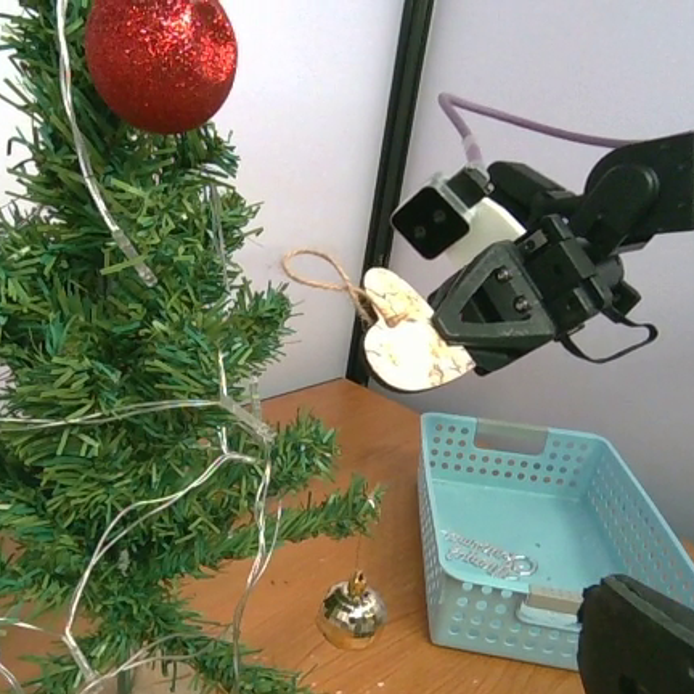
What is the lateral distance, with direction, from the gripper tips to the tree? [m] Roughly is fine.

About 0.10 meters left.

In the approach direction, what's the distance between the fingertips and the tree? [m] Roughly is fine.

Around 0.17 meters to go.

